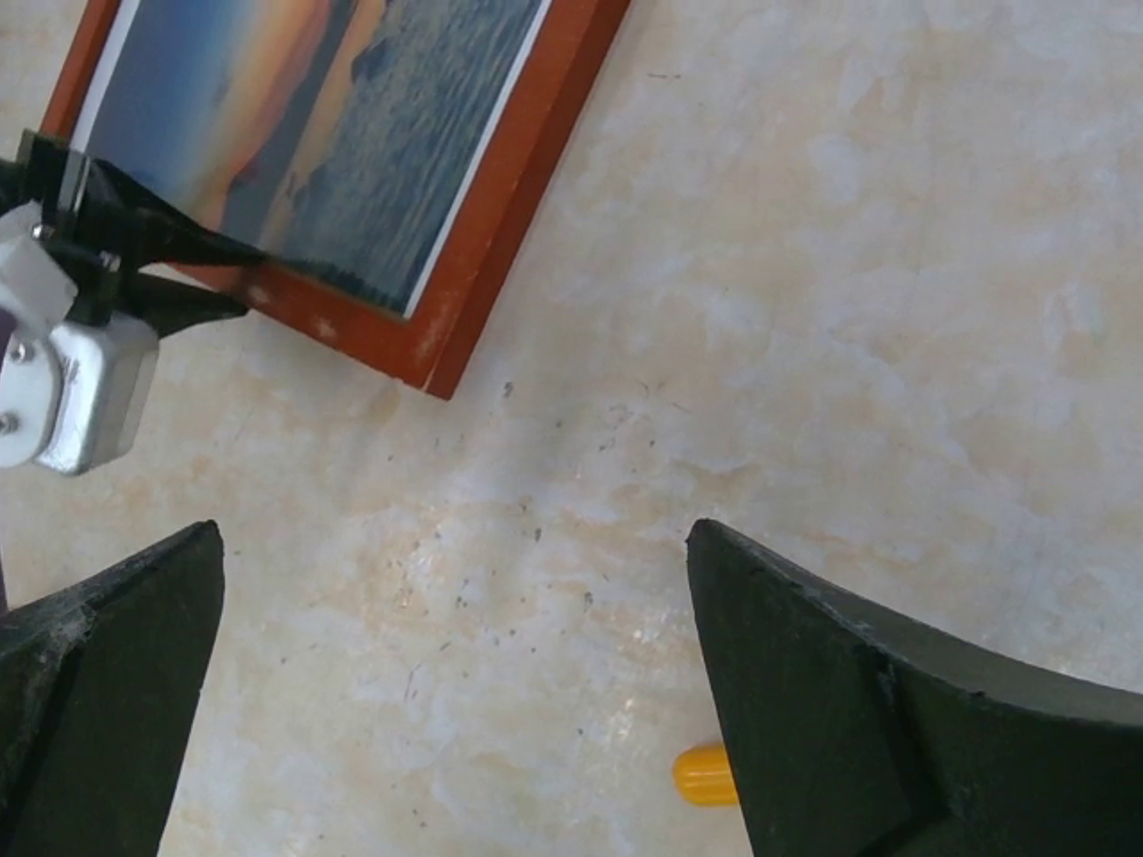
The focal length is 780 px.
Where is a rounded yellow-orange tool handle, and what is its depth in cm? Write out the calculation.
Location: (704, 772)
Edge pixels: (696, 749), (710, 806)
Size in pixels = sqrt((710 - 696)^2 + (806 - 749)^2) = 59 px
Physical size ≈ 1.7 cm
Distance = focal length * physical size / size in pixels = 780 * 1.7 / 59 = 22.5 cm
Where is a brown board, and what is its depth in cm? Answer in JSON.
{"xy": [345, 125], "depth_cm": 34.2}
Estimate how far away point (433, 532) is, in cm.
30.5
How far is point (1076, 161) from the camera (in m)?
0.217
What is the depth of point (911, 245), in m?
0.235
